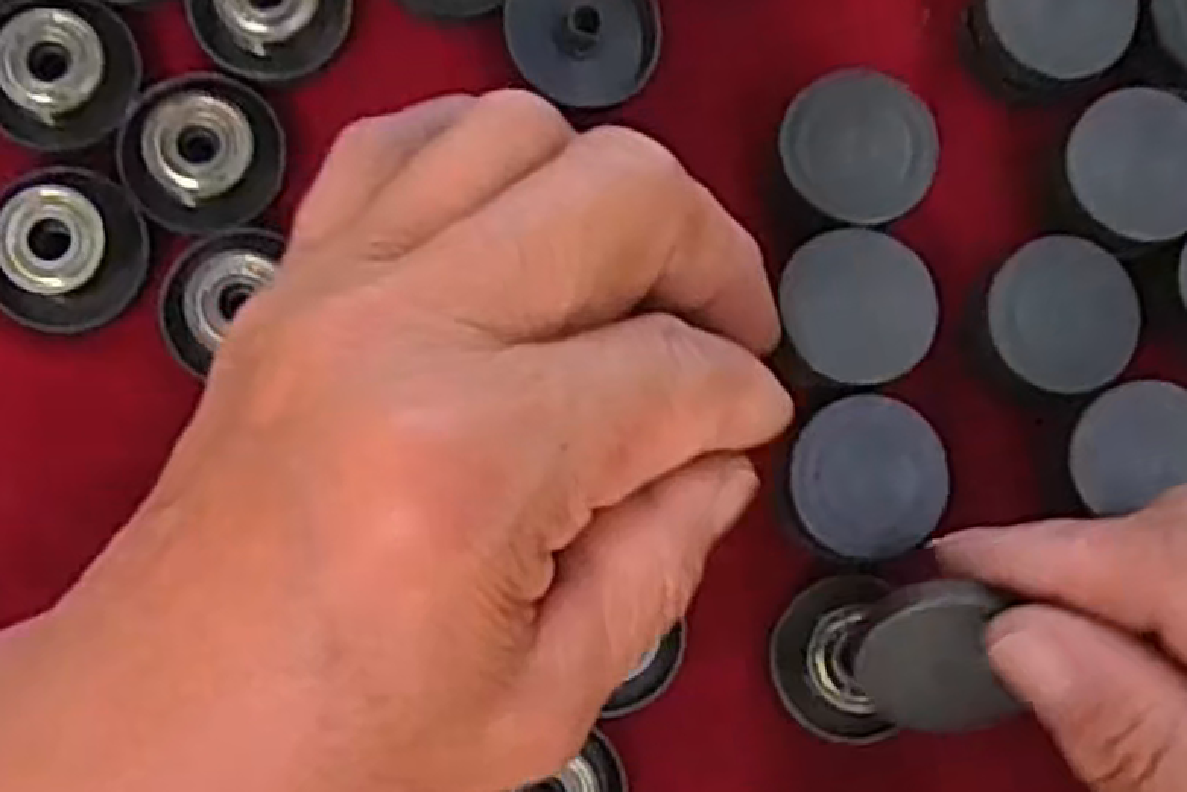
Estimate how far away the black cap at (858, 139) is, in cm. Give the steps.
Endpoints: (776, 148), (940, 148)
Real span ~ 3.5 cm
Apparent span = 940 - 776 = 164 px
Focal length ~ 1190 px
Depth = focal length * real span / apparent span = 1190 * 3.5 / 164 = 25.4 cm
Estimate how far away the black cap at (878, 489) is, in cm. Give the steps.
Endpoints: (867, 393), (867, 564)
Real span ~ 3.5 cm
Apparent span = 564 - 393 = 171 px
Depth = focal length * real span / apparent span = 1190 * 3.5 / 171 = 24.4 cm
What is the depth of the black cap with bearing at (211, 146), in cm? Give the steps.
Endpoints: (115, 156), (287, 156)
Real span ~ 3.5 cm
Apparent span = 287 - 115 = 172 px
Depth = focal length * real span / apparent span = 1190 * 3.5 / 172 = 24.2 cm
